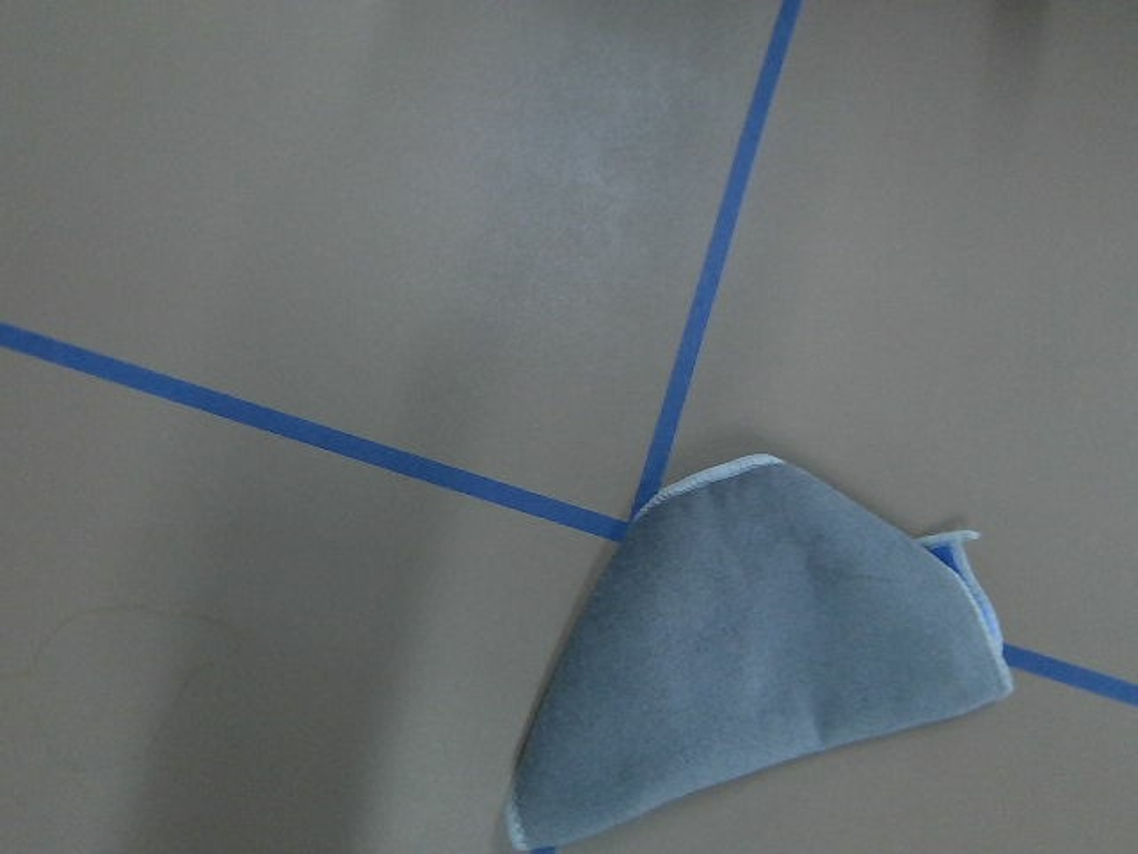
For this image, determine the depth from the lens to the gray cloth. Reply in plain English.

The gray cloth is at a depth of 14.6 inches.

